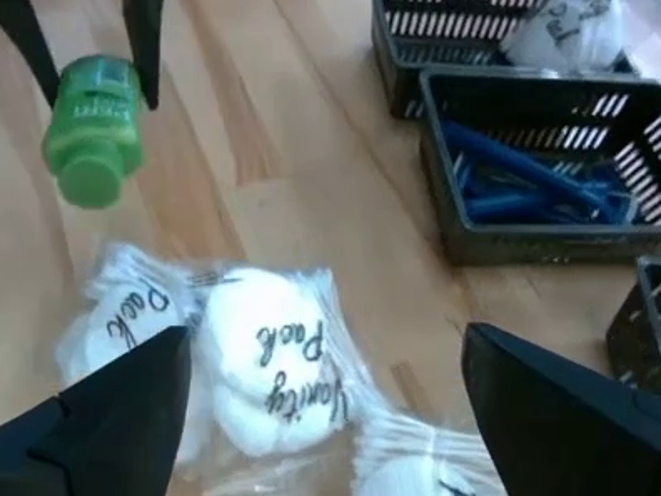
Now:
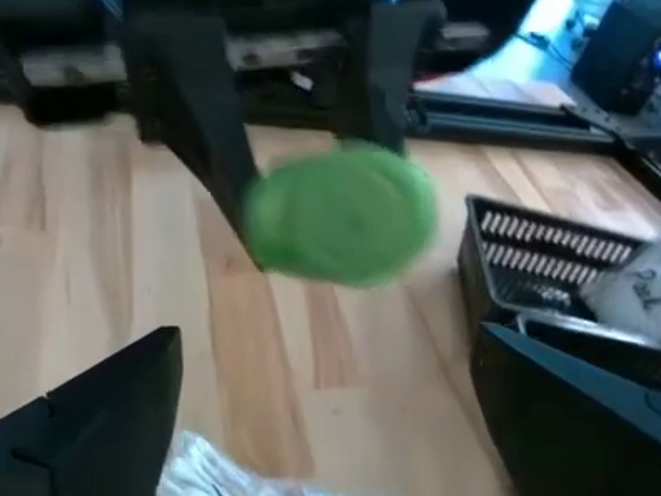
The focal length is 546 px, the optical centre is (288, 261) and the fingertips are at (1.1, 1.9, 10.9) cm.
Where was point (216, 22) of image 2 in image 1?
out of view
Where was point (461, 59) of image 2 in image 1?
out of view
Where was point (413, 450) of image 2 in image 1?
[337, 222]
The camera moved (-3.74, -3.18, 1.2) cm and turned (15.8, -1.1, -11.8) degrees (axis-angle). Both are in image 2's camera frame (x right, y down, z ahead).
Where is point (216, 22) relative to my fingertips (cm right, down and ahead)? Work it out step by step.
In image 1: out of view, so can't triangulate
Estimated depth ≈ 16.1 cm
Right of the camera = (x - centre x) × depth / focal length = (216 - 288) × 16.1 / 546 = -2.1 cm
Down from the camera = (y - centre y) × depth / focal length = (22 - 261) × 16.1 / 546 = -7.0 cm
Offset = (right, down, depth) - fingertips = (-2.1, -7.0, 16.1) - (1.1, 1.9, 10.9) = (-3.2, -8.9, 5.2) cm
Would the fingertips close on that exact spot? no
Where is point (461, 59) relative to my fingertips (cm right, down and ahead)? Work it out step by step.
In image 1: out of view, so can't triangulate
Estimated depth ≈ 21.8 cm
Right of the camera = (x - centre x) × depth / focal length = (461 - 288) × 21.8 / 546 = 6.9 cm
Down from the camera = (y - centre y) × depth / focal length = (59 - 261) × 21.8 / 546 = -8.1 cm
Offset = (right, down, depth) - fingertips = (6.9, -8.1, 21.8) - (1.1, 1.9, 10.9) = (5.8, -10.0, 10.9) cm
Would the fingertips close on that exact spot? no
